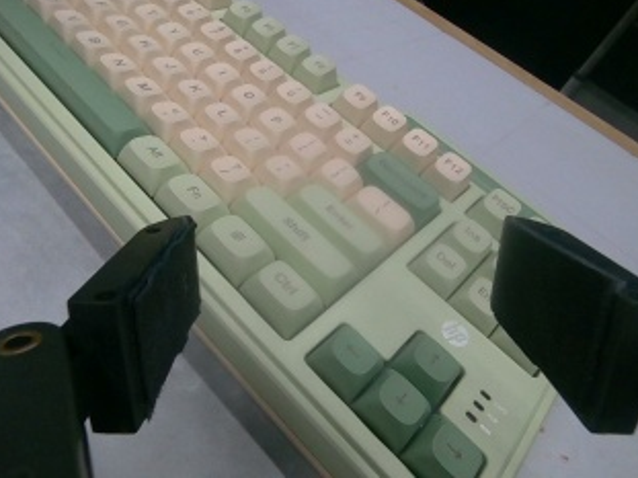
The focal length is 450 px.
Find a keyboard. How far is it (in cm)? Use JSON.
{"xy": [195, 115], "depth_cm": 18.8}
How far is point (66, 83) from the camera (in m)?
0.174
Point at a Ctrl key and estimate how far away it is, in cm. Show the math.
Location: (277, 290)
Edges: (260, 272), (306, 324)
Size in pixels = √((306 - 260)² + (324 - 272)²) = 69 px
Actual size ≈ 2.2 cm
Distance = focal length · actual size / size in pixels = 450 · 2.2 / 69 = 14.3 cm
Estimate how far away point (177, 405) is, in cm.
13.5
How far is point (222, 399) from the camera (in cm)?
14.0
